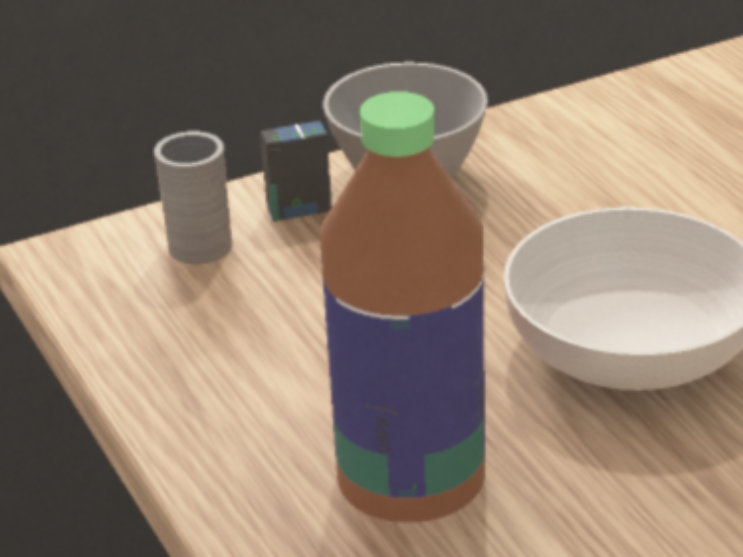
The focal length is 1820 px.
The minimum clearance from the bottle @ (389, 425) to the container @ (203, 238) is 18 centimetres.
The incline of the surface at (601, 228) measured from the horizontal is 81°.
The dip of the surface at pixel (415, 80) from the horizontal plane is 76°.
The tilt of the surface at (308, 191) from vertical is 0°.
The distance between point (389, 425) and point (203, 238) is 24 centimetres.
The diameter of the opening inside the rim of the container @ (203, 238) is 3 centimetres.
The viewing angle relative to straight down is 56°.
